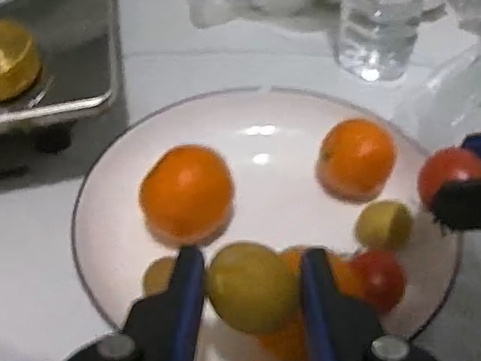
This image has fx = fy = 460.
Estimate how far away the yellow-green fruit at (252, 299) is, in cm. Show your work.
True span ≈ 2.4 cm
Opposite edges: (252, 243), (252, 334)
Apparent span = 334 - 243 = 91 px
Depth = focal length × true span / apparent span = 460 × 2.4 / 91 = 12.1 cm
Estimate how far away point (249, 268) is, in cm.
11.4
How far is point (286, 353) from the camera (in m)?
0.150
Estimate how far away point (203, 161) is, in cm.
19.9
